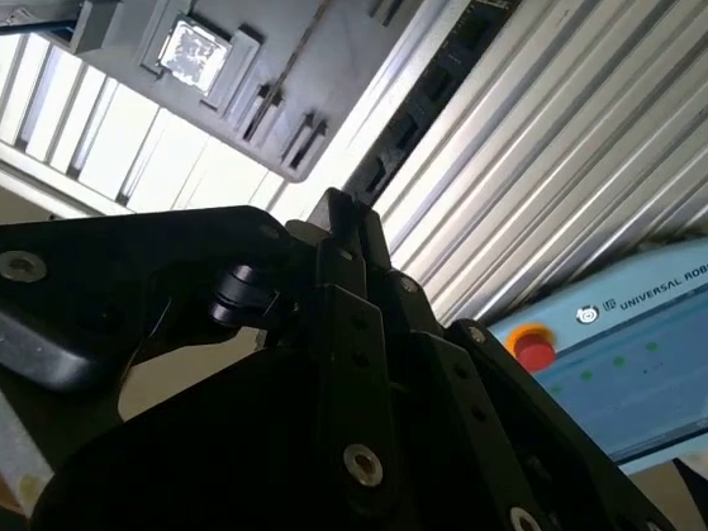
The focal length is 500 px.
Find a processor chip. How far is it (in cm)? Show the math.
Pixel: (195, 53)
Edges: (168, 40), (221, 69)
Size in the image = sqrt((221 - 168)^2 + (69 - 40)^2) = 60 px
True size ≈ 3.6 cm
Depth = focal length * true size / size in the image = 500 * 3.6 / 60 = 30.0 cm
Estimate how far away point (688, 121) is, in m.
0.348
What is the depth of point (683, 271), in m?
0.367
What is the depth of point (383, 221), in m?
0.388
